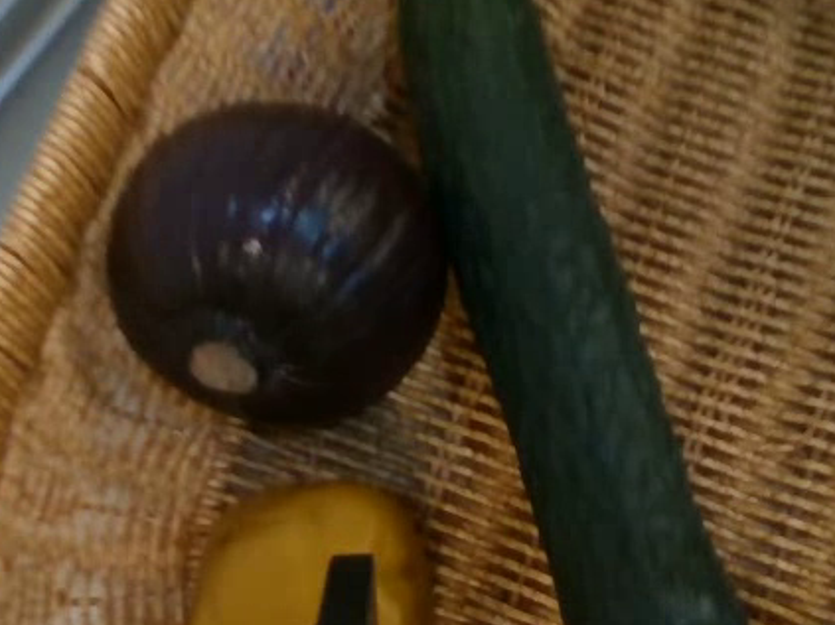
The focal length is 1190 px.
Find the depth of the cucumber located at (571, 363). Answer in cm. 26.3
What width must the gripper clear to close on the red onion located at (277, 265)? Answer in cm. 8.1
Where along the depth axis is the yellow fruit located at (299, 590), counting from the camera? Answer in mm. 263
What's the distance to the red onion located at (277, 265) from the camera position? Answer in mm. 265
